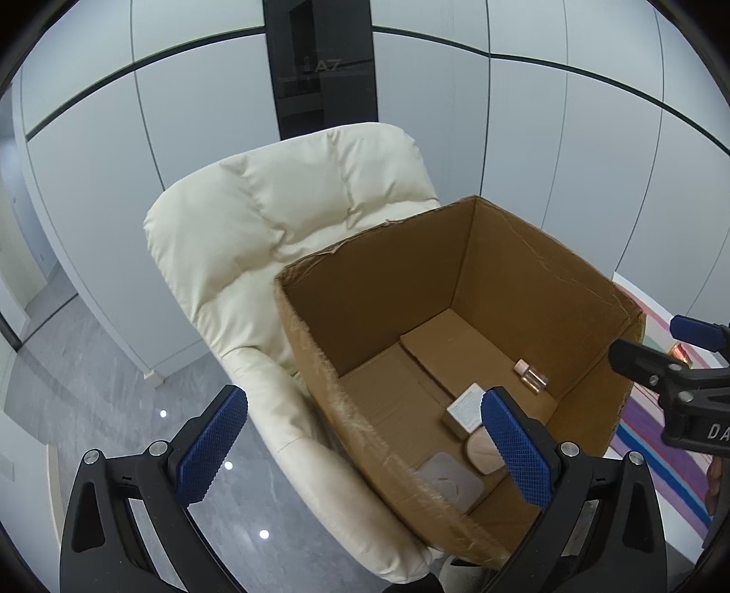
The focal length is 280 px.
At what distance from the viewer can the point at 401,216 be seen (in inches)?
19.60

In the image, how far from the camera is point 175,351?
88.2cm

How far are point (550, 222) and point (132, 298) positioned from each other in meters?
1.828

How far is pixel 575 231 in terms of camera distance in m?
1.057

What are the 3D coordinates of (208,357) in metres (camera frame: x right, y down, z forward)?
(-0.610, 0.194, 0.975)

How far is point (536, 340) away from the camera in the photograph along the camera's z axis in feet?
1.158

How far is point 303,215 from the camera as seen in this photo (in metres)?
0.425

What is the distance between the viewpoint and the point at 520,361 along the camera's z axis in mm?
380

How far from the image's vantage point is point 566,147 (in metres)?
0.872

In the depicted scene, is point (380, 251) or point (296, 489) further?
point (380, 251)

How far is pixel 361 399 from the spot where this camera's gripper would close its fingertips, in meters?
0.261

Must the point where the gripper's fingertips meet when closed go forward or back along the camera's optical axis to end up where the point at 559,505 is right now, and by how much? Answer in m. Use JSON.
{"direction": "back", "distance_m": 0.089}

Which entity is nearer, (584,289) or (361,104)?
(584,289)

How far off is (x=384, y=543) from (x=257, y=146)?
0.903 m

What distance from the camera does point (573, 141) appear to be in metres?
0.822

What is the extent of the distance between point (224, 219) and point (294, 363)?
0.225 metres

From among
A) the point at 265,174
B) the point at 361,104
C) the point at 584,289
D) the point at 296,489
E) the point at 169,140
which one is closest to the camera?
the point at 296,489

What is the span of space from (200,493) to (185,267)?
1.024 feet

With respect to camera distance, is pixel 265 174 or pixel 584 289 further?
pixel 265 174

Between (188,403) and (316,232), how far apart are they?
81.1cm

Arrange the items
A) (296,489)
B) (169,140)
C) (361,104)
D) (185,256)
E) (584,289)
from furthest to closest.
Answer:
(361,104)
(169,140)
(185,256)
(584,289)
(296,489)

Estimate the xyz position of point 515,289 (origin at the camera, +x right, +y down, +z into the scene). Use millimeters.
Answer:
(216, -27, 354)

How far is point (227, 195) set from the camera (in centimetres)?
33.8

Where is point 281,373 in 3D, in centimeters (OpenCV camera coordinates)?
(-10.0, 8.1, 32.9)

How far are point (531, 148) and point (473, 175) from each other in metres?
0.382

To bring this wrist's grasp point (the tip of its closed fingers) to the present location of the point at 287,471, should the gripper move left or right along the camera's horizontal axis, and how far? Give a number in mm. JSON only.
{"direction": "left", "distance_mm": 69}

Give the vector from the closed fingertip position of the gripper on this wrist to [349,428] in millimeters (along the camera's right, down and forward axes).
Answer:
(-8, 37, 27)
